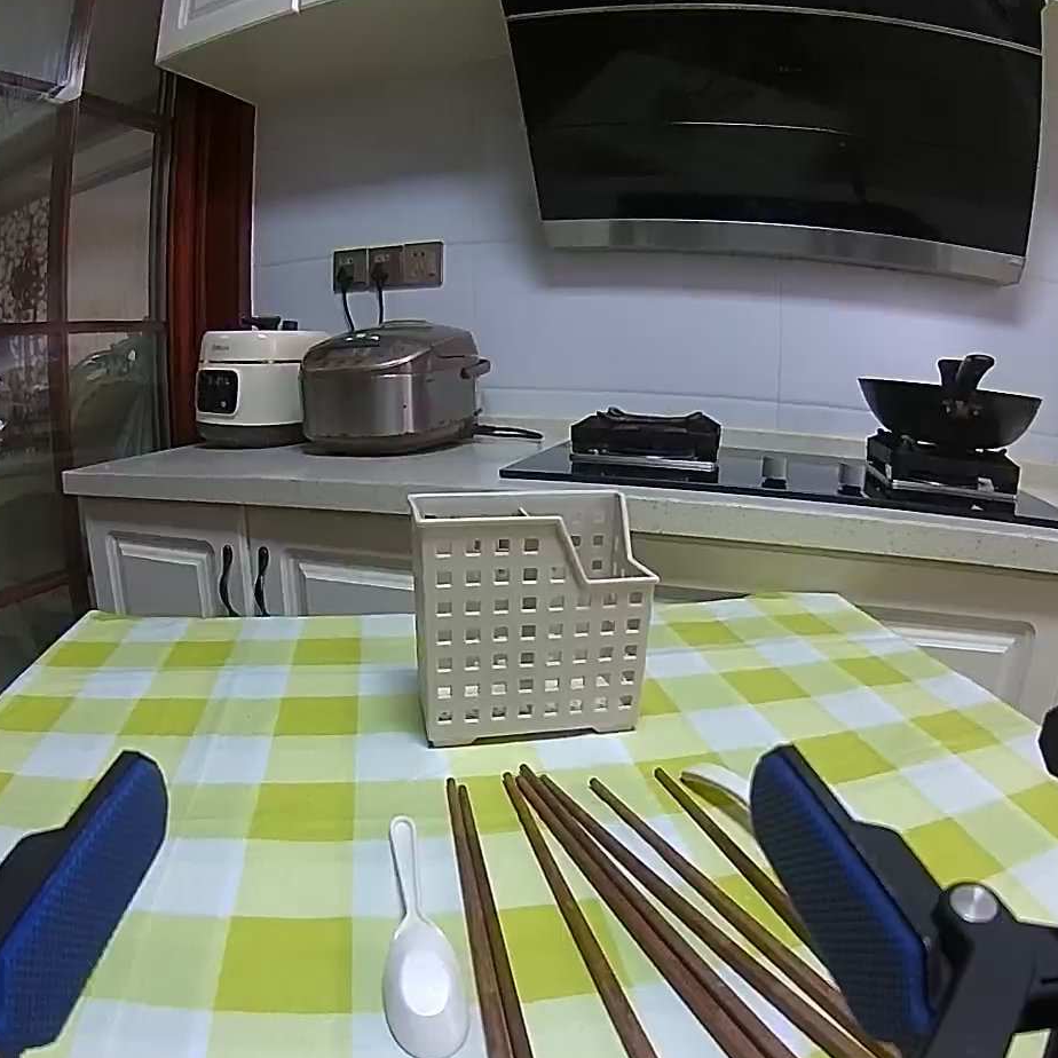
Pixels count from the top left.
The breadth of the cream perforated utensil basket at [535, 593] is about 0.145 m.
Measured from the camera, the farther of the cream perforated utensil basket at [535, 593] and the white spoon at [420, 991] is the cream perforated utensil basket.
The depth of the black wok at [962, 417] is 0.756 m.
